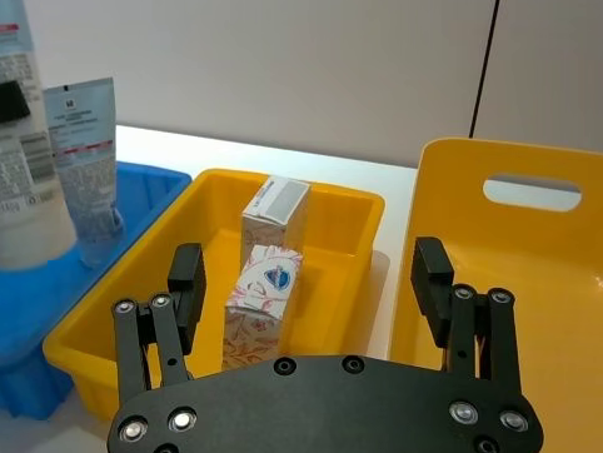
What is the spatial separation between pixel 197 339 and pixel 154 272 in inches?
2.54

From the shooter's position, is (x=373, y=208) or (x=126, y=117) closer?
(x=373, y=208)

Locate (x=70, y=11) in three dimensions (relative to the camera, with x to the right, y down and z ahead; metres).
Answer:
(-0.300, -0.279, 0.613)

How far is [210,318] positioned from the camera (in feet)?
1.357

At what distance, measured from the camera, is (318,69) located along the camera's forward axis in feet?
1.841

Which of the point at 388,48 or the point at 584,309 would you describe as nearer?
the point at 584,309

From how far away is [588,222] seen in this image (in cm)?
43.6

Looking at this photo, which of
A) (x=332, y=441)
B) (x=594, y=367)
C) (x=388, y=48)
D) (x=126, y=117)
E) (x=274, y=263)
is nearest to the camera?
(x=332, y=441)

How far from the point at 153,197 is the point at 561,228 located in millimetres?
382

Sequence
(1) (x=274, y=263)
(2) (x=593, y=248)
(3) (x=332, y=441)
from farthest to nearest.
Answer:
1. (2) (x=593, y=248)
2. (1) (x=274, y=263)
3. (3) (x=332, y=441)

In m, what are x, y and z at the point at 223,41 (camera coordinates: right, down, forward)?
(-0.094, -0.222, 0.575)

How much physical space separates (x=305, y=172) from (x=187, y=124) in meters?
0.190

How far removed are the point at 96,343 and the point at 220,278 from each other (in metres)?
0.134

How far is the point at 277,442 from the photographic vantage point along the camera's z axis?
0.105 metres

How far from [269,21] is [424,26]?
0.562 feet

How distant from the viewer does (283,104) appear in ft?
1.983

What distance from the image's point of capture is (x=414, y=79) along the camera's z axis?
535 mm

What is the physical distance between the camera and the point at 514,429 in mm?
108

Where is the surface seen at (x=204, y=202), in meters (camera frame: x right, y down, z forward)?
(-0.094, -0.024, 0.474)

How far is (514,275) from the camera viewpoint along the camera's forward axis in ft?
1.483

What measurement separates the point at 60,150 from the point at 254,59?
0.289m

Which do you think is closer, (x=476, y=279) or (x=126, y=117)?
(x=476, y=279)

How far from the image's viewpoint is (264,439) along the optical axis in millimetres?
105
